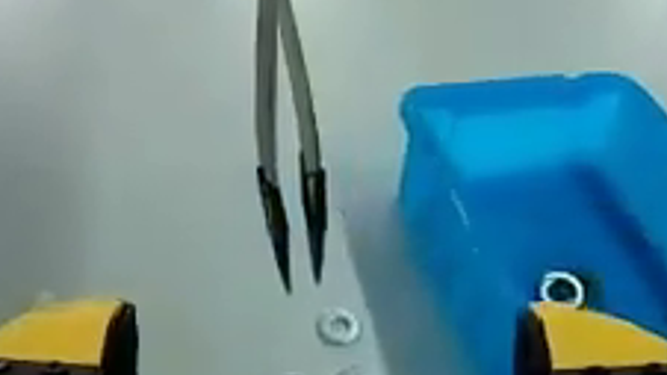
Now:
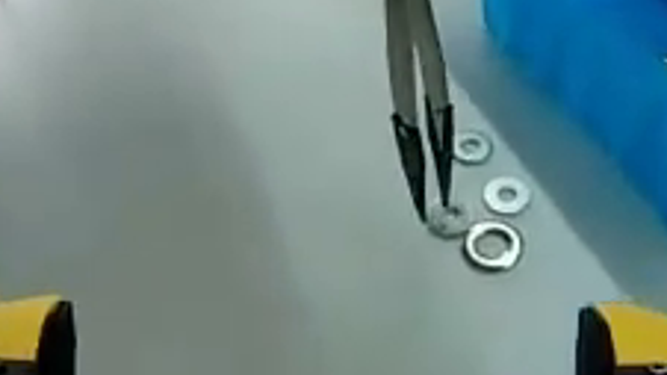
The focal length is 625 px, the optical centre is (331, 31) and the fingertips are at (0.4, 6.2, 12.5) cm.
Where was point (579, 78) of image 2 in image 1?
[467, 286]
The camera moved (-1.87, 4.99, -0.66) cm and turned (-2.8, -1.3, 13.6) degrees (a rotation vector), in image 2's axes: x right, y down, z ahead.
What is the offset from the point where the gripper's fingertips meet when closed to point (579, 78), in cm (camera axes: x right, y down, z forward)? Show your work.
Same point in image 1: (467, 286)
Lens distortion: too large to triangulate
Depth by eye: about 21.1 cm
Right of the camera: about 8.9 cm
Down from the camera: about 1.7 cm
Offset = (right, down, depth) - fingertips = (8.9, 1.7, 21.1) - (0.4, 6.2, 12.5) = (8.5, -4.5, 8.6) cm
Between the fingers? no
